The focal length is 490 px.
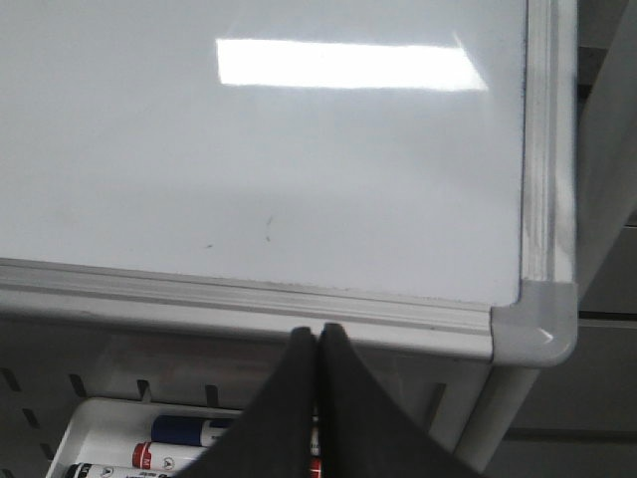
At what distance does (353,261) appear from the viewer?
0.204m

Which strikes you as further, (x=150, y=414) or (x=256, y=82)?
(x=150, y=414)

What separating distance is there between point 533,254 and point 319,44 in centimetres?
12.5

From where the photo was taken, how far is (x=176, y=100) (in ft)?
0.677

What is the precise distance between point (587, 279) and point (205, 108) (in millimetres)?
185

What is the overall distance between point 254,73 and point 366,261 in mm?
93

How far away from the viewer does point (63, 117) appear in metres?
0.205

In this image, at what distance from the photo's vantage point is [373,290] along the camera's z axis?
7.92 inches

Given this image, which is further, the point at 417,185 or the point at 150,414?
the point at 150,414

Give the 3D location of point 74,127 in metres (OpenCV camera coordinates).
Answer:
(-0.103, -0.042, 0.205)

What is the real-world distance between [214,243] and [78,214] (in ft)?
0.185

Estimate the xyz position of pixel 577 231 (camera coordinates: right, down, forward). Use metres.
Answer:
(0.114, 0.001, 0.219)

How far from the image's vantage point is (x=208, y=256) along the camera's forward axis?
0.201 meters

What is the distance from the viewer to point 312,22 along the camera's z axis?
0.684ft

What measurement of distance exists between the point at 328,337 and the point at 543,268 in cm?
12.9

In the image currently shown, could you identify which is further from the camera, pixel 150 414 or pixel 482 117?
pixel 150 414

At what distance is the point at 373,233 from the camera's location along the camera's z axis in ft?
0.675

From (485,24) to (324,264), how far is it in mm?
122

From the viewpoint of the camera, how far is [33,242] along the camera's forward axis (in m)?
0.197

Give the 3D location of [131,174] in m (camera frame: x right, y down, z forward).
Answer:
(-0.079, -0.022, 0.204)

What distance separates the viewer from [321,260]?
0.670 feet
